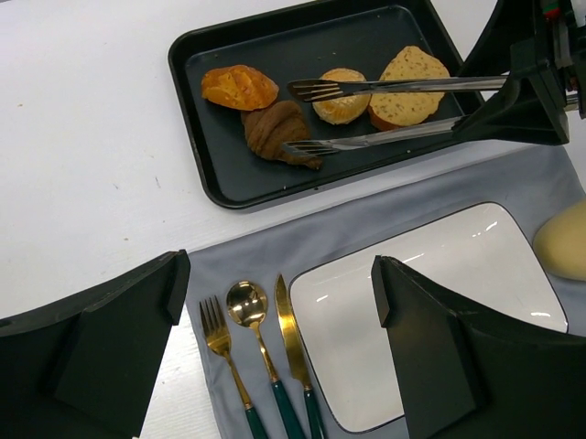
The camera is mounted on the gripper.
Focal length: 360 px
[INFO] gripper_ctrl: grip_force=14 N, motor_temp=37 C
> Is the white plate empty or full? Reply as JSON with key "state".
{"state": "empty"}
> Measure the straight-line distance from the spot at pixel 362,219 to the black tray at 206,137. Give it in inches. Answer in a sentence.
The black tray at 206,137 lies at a distance from the spot at pixel 362,219 of about 8 in.
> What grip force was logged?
14 N
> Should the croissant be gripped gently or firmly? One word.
Gently
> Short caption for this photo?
Robot serving bread with tongs
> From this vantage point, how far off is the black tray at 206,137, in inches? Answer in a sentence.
The camera is separated from the black tray at 206,137 by 17 in.
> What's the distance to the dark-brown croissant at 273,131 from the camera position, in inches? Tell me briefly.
The depth of the dark-brown croissant at 273,131 is 15 in.
